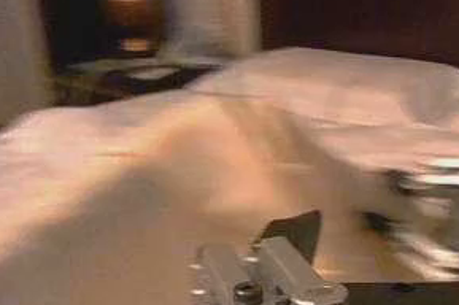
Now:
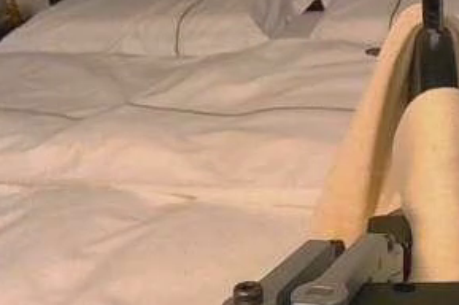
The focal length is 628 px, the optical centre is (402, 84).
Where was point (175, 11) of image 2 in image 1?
[342, 80]
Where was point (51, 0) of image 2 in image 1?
[258, 53]
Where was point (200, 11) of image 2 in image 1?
[363, 84]
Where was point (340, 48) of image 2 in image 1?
out of view
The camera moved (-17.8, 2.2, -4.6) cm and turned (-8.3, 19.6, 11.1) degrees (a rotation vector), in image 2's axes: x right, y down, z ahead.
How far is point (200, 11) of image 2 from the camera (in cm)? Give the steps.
Match in image 1: (363, 84)
Lens distortion: small
With the camera's turn undone = (363, 84) rotated by (8.3, -19.6, -11.1) degrees = (124, 19)
Parallax in x = 124 - 200 = -76 px
Pixels from centre = 124 - 402 = -278 px
Depth = (focal length * move right - pixels from centre * move ahead) / parallax = (628 * (-17.8) - (-278) * (-4.6)) / (-76) = (-11178.4 - 1278.8) / (-76) = -12457.2 / (-76) = 163.9 cm
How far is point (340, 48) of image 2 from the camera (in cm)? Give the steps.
Match in image 1: out of view, so can't triangulate
Depth: about 129.1 cm
